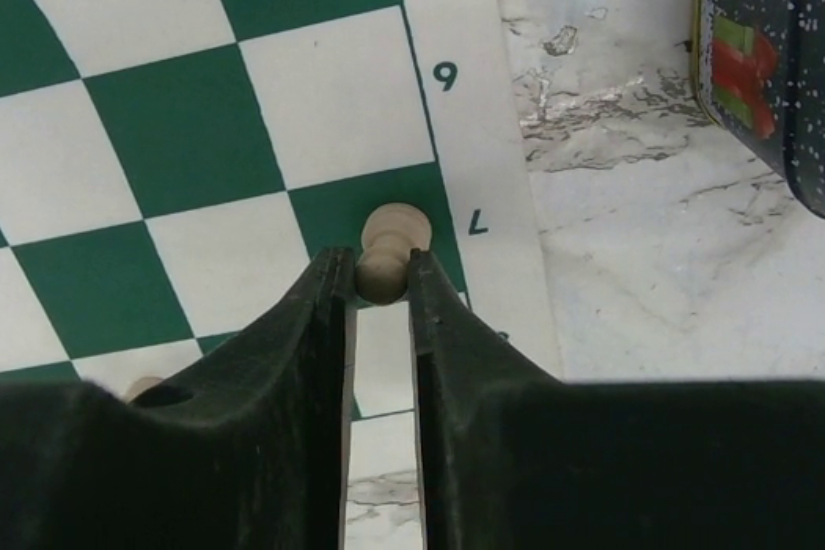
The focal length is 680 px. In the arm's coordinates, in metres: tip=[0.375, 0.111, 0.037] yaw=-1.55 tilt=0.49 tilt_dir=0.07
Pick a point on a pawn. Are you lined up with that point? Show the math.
Pawn: at (395, 231)
Going straight down, the gripper lands at: (382, 264)
Gap right in the picture ≈ 0.002 m
Gap up in the picture ≈ 0.004 m
Picture right, in the arm's axes = (cos(yaw), sin(yaw)) = (cos(-1.55), sin(-1.55)) = (0.021, -1.000)
Picture up, in the arm's axes = (-sin(yaw), cos(yaw)) = (1.000, 0.021)
Move = gap right × picture right + gap up × picture up = 0.002 × (0.021, -1.000) + 0.004 × (1.000, 0.021) = (0.004, -0.002) m
Target = tip + move = (0.375, 0.111) + (0.004, -0.002) = (0.379, 0.109) m
Distance to move = √(0.004² + (-0.002)²) = 0.004 m
Lined up (within 0.02 m)? 0.004 < 0.02, so yes
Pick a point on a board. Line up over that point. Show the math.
Board: at (121, 47)
Going straight down, the gripper lands at: (382, 264)
Gap right in the picture ≈ -0.057 m
Gap up in the picture ≈ 0.044 m
Picture right, in the arm's axes = (cos(yaw), sin(yaw)) = (cos(-1.55), sin(-1.55)) = (0.021, -1.000)
Picture up, in the arm's axes = (-sin(yaw), cos(yaw)) = (1.000, 0.021)
Move = gap right × picture right + gap up × picture up = -0.057 × (0.021, -1.000) + 0.044 × (1.000, 0.021) = (0.043, 0.058) m
Target = tip + move = (0.375, 0.111) + (0.043, 0.058) = (0.418, 0.169) m
Distance to move = √(0.043² + 0.058²) = 0.072 m
Lined up before the move (within 0.02 m)? 0.072 ≥ 0.02, so no
